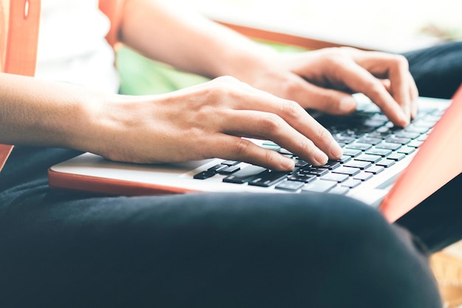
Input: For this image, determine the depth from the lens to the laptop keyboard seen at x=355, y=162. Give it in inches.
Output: 26.3
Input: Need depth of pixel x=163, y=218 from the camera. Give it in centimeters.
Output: 57.2
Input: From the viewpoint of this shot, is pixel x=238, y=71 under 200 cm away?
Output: Yep
